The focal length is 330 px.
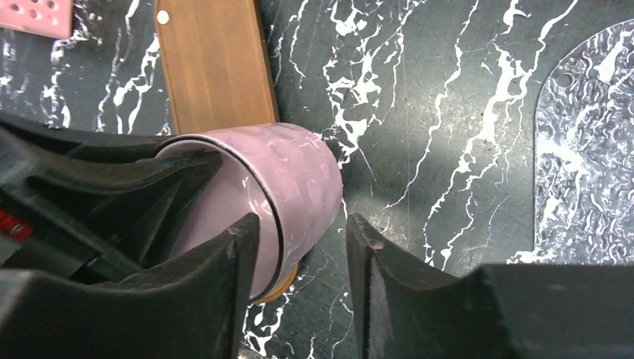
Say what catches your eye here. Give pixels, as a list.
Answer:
- clear textured tray (590, 149)

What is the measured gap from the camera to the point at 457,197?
9.76 inches

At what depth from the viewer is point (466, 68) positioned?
0.236 meters

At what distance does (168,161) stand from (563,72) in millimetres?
254

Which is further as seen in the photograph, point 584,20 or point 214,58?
point 214,58

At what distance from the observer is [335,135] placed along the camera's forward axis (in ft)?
0.898

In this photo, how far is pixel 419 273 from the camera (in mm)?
77

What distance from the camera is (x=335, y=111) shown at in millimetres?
272

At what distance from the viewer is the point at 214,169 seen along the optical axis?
0.626 ft

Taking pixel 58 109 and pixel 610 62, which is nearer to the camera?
pixel 610 62

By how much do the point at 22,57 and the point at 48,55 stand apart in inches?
1.79

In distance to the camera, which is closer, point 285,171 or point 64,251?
point 64,251

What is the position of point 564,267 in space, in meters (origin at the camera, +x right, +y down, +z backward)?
(0.026, 0.009, -0.034)

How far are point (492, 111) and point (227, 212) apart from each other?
199mm

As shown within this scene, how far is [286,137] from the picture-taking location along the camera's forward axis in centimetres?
18.3

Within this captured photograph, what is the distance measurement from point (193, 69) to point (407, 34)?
0.596ft

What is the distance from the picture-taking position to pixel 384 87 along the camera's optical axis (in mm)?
257

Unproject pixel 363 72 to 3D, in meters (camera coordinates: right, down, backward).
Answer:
(0.037, -0.089, -0.261)
